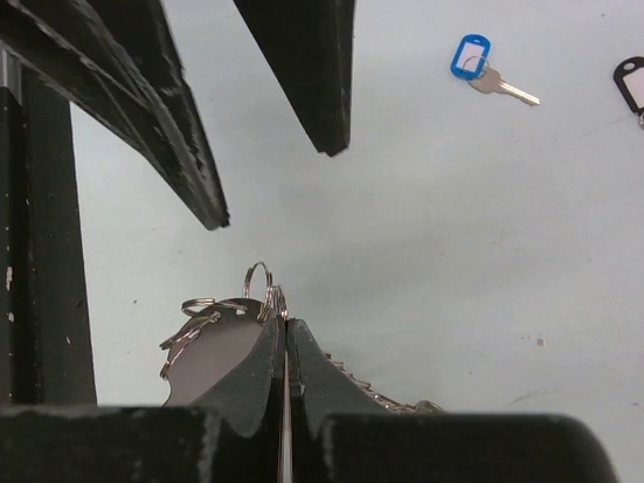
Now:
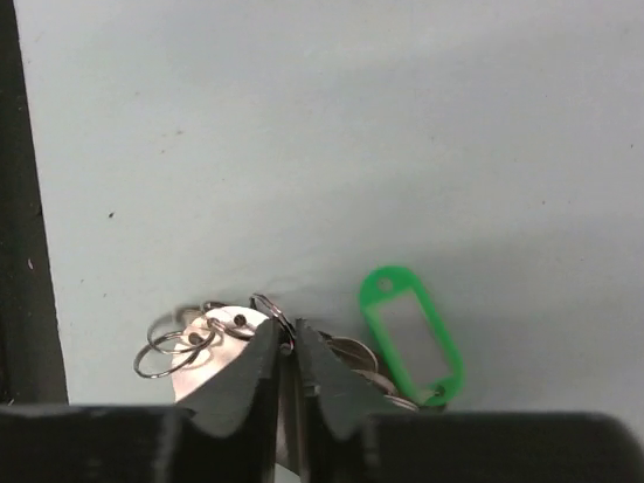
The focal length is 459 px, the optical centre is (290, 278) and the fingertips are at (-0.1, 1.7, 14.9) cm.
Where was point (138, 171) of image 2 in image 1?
[155, 274]
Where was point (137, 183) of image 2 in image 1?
[154, 281]
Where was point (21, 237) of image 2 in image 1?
[63, 322]
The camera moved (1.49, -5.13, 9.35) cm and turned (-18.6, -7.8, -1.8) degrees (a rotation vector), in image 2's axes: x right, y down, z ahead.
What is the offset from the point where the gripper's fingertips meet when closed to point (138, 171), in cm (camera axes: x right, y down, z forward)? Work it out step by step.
In image 1: (155, 274)
Lens distortion: small
Without the rotation = (155, 274) rotated by (18.6, 7.8, 1.8) degrees = (218, 118)
Shift in x = 218 - 138 = 80 px
Pixels from centre = 218 - 290 = -72 px
Depth = (focal length * move right - pixels from centre * move ahead) / shift = (459 * 1.49 - (-72) * 9.35) / 80 = (683.91 - (-673.2)) / 80 = 1357.11 / 80 = 17.0 cm
Right of the camera = (x - centre x) * depth / focal length = (138 - 290) * 17.0 / 459 = -5.6 cm
Down from the camera = (y - centre y) * depth / focal length = (171 - 278) * 17.0 / 459 = -4.0 cm
From the fingertips = (right, down, depth) - fingertips = (-5.6, -4.0, 17.0) - (-0.1, 1.7, 14.9) = (-5.5, -5.7, 2.1) cm
Between the fingers? no
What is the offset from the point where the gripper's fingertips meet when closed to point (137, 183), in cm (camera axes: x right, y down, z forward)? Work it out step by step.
In image 1: (154, 281)
Lens distortion: small
Without the rotation = (154, 281) rotated by (18.6, 7.8, 1.8) degrees = (217, 125)
Shift in x = 217 - 137 = 80 px
Pixels from centre = 217 - 290 = -73 px
Depth = (focal length * move right - pixels from centre * move ahead) / shift = (459 * 1.49 - (-73) * 9.35) / 80 = (683.91 - (-682.55)) / 80 = 1366.46 / 80 = 17.1 cm
Right of the camera = (x - centre x) * depth / focal length = (137 - 290) * 17.1 / 459 = -5.7 cm
Down from the camera = (y - centre y) * depth / focal length = (183 - 278) * 17.1 / 459 = -3.5 cm
From the fingertips = (right, down, depth) - fingertips = (-5.7, -3.5, 17.1) - (-0.1, 1.7, 14.9) = (-5.6, -5.2, 2.2) cm
Between the fingers? no
